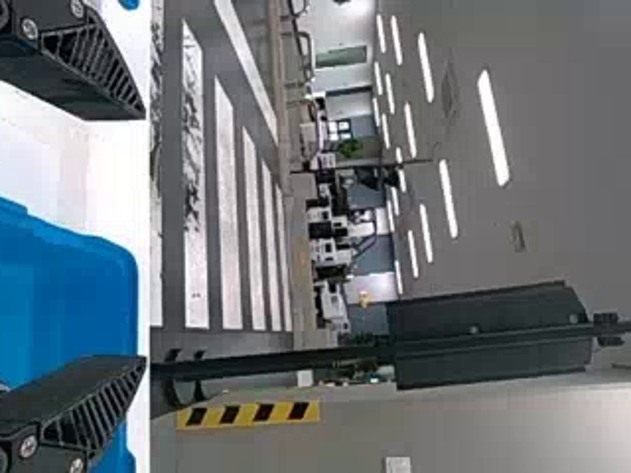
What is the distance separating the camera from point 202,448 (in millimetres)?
2269

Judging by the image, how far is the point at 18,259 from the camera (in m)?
0.37

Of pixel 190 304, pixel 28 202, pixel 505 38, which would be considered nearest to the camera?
pixel 28 202

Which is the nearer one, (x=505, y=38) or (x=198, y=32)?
(x=198, y=32)

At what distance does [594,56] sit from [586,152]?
2.032ft

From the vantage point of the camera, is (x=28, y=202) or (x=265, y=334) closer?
(x=28, y=202)

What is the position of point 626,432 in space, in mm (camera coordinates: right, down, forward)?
(1467, 931, 2071)

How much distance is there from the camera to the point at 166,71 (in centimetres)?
269.9

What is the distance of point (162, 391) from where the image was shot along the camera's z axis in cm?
222.6

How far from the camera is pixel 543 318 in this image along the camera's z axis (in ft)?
5.26

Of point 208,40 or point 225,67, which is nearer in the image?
point 208,40

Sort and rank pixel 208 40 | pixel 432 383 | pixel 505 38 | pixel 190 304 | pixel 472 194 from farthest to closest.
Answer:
pixel 472 194, pixel 505 38, pixel 208 40, pixel 190 304, pixel 432 383

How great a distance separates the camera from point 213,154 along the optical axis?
3.52m

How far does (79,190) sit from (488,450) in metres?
2.26

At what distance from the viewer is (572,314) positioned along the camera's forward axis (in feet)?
5.25

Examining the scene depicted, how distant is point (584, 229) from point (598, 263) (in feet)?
0.86

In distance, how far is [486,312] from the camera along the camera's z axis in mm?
1646

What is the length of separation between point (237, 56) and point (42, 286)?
485.8 cm

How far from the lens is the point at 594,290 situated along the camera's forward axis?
10.042 ft

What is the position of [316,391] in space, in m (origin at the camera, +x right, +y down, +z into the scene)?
(0.002, 0.949, 2.626)

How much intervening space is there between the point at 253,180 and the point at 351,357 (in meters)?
3.57

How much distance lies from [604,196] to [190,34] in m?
3.15

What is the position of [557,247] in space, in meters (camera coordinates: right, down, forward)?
(1.963, 0.088, 3.545)
